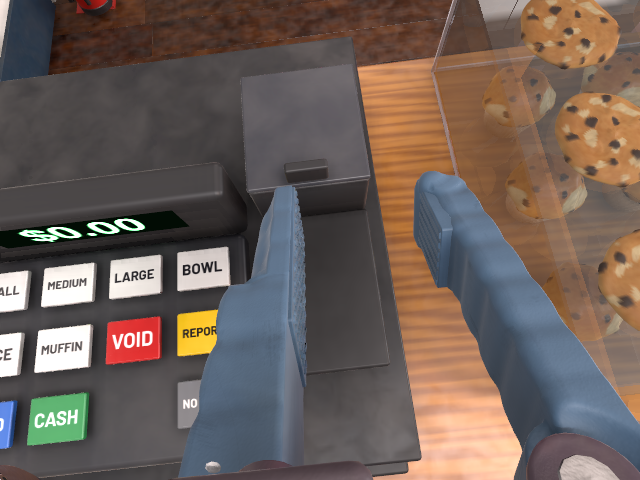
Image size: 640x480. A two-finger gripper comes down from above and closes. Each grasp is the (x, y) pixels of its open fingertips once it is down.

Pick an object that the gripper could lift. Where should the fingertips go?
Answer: [[136, 377], [138, 306]]

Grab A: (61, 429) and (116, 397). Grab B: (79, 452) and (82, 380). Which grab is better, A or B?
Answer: B

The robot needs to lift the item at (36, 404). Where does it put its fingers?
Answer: [[66, 455], [67, 380]]

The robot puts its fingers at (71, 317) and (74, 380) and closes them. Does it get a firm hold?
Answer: Yes

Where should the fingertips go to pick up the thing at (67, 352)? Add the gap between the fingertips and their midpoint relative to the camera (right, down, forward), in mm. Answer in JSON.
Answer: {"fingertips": [[66, 318], [71, 380]], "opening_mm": 49, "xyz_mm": [-196, 85, 310]}

